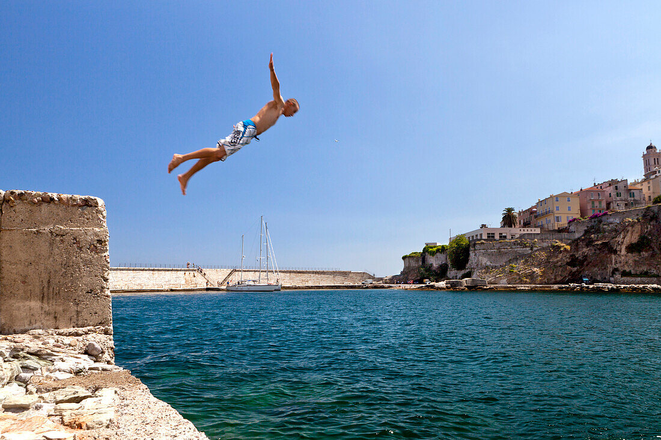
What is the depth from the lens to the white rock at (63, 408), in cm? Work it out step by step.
Opposite edges: (53, 409), (81, 406)
Physical span across the view ≈ 30.5 cm
Span in pixels = √((81 - 53)² + (409 - 406)²) = 28 px
Focal length ≈ 370 px
Depth = focal length · physical span / span in pixels = 370 · 30.5 / 28 = 403.0 cm
